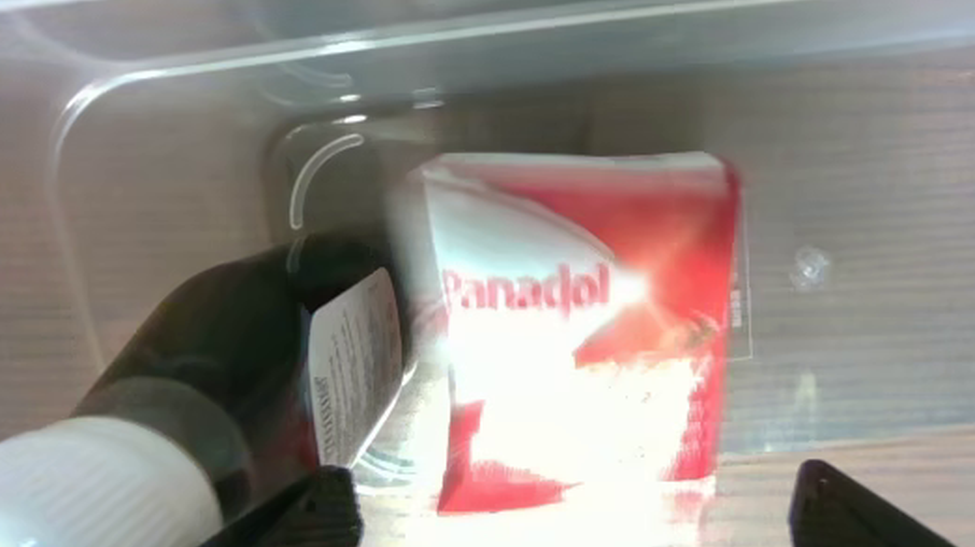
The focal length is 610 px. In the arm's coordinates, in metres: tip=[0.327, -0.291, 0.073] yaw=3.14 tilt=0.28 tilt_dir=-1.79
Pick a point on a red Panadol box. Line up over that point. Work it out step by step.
Red Panadol box: pixel (583, 318)
Spot straight below the gripper: (545, 408)
Offset right in the picture ~ 0.008 m
Offset up in the picture ~ 0.020 m
Picture right, in the arm's axes = (cos(yaw), sin(yaw)) = (cos(3.14), sin(3.14)) = (-1.000, 0.002)
Picture up, in the arm's axes = (-sin(yaw), cos(yaw)) = (-0.002, -1.000)
Move = offset right * picture right + offset up * picture up = 0.008 * (-1.000, 0.002) + 0.020 * (-0.002, -1.000) = (-0.008, -0.020) m
Target = tip + move = (0.327, -0.291) + (-0.008, -0.020) = (0.319, -0.311) m
Length of the move = sqrt((-0.008)**2 + (-0.020)**2) = 0.022 m
Lined up already (within 0.02 m)? 0.022 >= 0.02, so no
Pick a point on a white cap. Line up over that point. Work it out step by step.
White cap: pixel (88, 516)
Spot straight below the gripper: (545, 408)
Offset right in the picture ~ -0.052 m
Offset up in the picture ~ 0.013 m (as if seen from straight overhead; perspective puts the point's pixel below the landing spot)
Picture right, in the arm's axes = (cos(yaw), sin(yaw)) = (cos(3.14), sin(3.14)) = (-1.000, 0.002)
Picture up, in the arm's axes = (-sin(yaw), cos(yaw)) = (-0.002, -1.000)
Move = offset right * picture right + offset up * picture up = -0.052 * (-1.000, 0.002) + 0.013 * (-0.002, -1.000) = (0.052, -0.013) m
Target = tip + move = (0.327, -0.291) + (0.052, -0.013) = (0.379, -0.304) m
Length of the move = sqrt(0.052**2 + (-0.013)**2) = 0.054 m
Lined up already (within 0.02 m)? 0.054 >= 0.02, so no
